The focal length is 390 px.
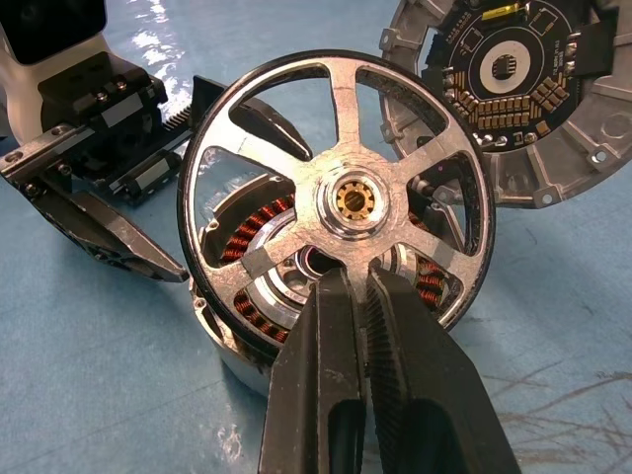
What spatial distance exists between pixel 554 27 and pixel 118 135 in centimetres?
18.3

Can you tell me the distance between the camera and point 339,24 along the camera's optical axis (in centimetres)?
34.9

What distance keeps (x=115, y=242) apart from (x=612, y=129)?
169 millimetres

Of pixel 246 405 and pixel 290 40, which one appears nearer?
pixel 246 405

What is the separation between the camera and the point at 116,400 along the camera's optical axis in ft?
0.46

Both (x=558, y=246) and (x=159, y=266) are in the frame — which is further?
(x=558, y=246)

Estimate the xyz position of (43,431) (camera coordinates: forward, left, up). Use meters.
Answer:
(0.136, 0.093, -0.068)

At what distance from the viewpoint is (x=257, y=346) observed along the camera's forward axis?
103mm

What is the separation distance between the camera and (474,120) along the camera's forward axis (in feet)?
0.46

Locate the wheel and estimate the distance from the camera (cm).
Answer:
(341, 201), 9.6 cm

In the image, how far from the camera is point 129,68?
0.604 feet

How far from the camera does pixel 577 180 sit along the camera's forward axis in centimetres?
11.6

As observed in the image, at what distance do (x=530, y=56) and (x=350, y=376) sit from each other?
0.393 ft

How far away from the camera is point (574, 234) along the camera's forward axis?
0.18 meters

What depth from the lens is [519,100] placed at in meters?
0.13

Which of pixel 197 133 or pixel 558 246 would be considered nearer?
pixel 197 133

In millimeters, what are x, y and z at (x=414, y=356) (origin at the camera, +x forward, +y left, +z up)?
(65, -18, -20)

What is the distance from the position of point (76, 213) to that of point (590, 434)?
0.20m
